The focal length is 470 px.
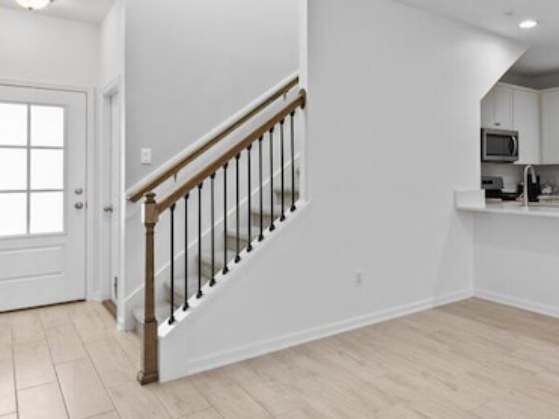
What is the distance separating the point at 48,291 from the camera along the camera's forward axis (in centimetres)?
487

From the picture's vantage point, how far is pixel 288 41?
15.1ft

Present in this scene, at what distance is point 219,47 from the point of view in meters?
4.29

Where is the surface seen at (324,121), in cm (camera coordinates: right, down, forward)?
(35, -68, 359)

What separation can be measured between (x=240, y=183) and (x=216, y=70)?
104 centimetres

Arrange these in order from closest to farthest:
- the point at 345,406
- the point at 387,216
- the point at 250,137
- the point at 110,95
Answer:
the point at 345,406 < the point at 250,137 < the point at 387,216 < the point at 110,95

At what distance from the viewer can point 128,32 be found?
155 inches

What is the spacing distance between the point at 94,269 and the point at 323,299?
251 centimetres

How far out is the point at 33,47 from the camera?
15.3 feet

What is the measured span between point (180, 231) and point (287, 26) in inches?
86.5

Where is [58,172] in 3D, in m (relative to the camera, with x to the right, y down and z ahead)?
(-2.05, -0.37, 4.89)

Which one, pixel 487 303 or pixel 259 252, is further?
pixel 487 303

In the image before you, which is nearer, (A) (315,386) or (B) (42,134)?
(A) (315,386)

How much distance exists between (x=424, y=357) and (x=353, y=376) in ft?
1.77

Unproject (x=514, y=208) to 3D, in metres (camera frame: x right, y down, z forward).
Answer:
(2.18, 0.00, 4.12)

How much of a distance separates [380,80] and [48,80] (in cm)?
308

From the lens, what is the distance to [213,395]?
2.80 metres

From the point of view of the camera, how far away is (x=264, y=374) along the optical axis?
303 centimetres

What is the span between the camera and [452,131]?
4314 mm

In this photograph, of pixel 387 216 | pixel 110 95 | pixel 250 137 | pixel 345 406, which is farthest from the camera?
pixel 110 95

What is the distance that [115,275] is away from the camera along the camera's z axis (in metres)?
4.70

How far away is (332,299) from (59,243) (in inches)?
108

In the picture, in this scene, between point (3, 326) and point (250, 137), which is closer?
point (250, 137)
